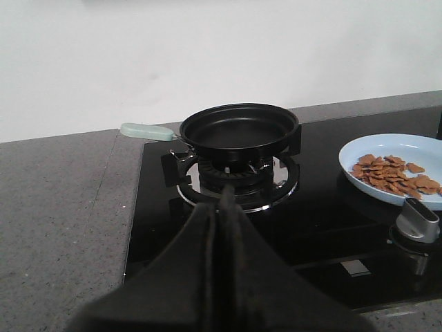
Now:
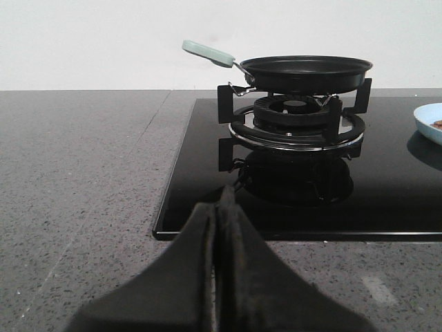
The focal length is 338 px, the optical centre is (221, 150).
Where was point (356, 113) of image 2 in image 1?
[290, 155]
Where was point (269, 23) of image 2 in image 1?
[206, 58]
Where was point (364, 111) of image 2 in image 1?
[298, 152]
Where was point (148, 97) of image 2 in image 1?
[96, 145]
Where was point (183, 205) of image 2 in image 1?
hidden
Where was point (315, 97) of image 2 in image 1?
[251, 165]
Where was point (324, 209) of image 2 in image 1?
hidden
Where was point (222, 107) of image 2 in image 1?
[168, 173]
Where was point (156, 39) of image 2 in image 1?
[95, 84]
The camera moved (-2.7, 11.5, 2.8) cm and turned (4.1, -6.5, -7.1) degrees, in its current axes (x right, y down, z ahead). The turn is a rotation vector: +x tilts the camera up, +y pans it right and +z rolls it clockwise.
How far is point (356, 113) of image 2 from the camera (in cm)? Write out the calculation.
In image 1: (290, 155)
Lens distortion: small
Without the rotation = (290, 155) rotated by (-4.1, 6.5, 7.1) degrees = (329, 191)
Disparity in y = 191 − 113 = 78 px
Pixels from centre = 191 − 150 = 41 px
Depth = (focal length × move down − pixels from centre × move ahead) / disparity = (338 × 11.5 − 41 × 2.8) / 78 = (3887 − 114.8) / 78 = 3772.2 / 78 = 48.4 cm
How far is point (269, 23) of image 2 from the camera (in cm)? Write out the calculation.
In image 1: (206, 58)
Lens distortion: small
Without the rotation = (206, 58) rotated by (-4.1, 6.5, 7.1) degrees = (254, 84)
Disparity in y = 84 − 23 = 61 px
Pixels from centre = 84 − 150 = -66 px
Depth = (focal length × move down − pixels from centre × move ahead) / disparity = (338 × 11.5 − (-66) × 2.8) / 61 = (3887 − (-184.8)) / 61 = 4071.8 / 61 = 66.8 cm
